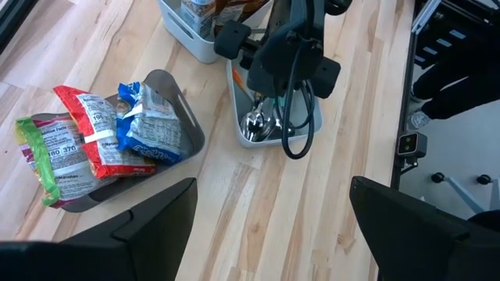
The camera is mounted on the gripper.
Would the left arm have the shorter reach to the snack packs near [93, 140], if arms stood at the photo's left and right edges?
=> Yes.
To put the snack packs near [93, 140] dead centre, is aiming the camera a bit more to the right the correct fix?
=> No.
